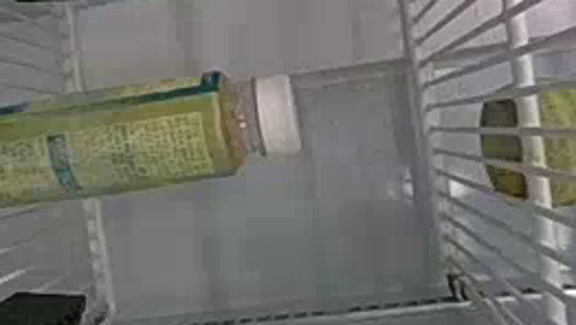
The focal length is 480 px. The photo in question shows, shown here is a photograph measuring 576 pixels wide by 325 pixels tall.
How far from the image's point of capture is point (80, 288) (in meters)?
0.39

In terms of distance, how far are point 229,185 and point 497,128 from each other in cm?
23.0

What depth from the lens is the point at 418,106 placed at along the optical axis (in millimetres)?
377

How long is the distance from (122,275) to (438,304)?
262 mm

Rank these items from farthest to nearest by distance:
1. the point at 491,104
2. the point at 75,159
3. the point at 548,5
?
the point at 548,5 > the point at 491,104 > the point at 75,159

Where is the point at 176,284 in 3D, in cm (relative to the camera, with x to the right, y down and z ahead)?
(-9.8, 10.7, 41.7)

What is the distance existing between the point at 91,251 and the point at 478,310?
0.30 m

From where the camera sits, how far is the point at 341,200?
40.4 cm

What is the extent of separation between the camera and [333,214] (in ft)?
1.33

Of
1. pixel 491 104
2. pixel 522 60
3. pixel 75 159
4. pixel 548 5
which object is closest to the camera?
pixel 522 60

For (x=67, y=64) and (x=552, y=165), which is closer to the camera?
(x=552, y=165)

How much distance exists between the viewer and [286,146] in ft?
0.77

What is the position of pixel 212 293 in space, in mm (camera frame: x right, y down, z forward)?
(-67, 114, 416)

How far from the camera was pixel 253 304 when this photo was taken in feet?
1.34

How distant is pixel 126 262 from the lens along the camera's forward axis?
41.4 cm

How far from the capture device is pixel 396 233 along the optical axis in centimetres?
40.2

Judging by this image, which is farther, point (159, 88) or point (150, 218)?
point (150, 218)

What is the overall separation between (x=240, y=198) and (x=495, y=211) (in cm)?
21.0

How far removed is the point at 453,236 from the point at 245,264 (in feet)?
0.56

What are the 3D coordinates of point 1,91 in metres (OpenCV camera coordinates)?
(-0.238, -0.059, 0.380)

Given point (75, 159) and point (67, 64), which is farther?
point (67, 64)

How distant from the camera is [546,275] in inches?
8.53

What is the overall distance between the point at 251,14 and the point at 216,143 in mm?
191
